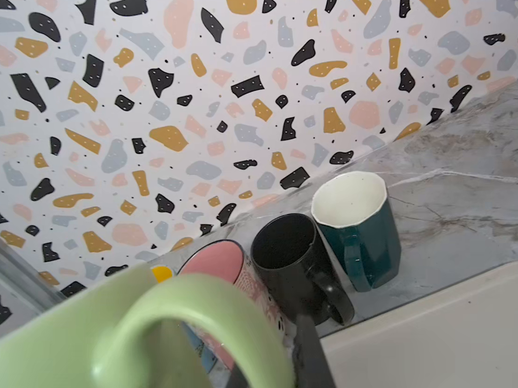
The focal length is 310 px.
If the image were wrongly displayed as its mirror image, which way would one look from the dark teal mug at (352, 207) to find the pink mug at (221, 259), left or right?
right
A tight bounding box around the pink mug at (221, 259) must grow to also include the dark teal mug at (352, 207). Which side edge has to be pushed outward, the right or left one?
right
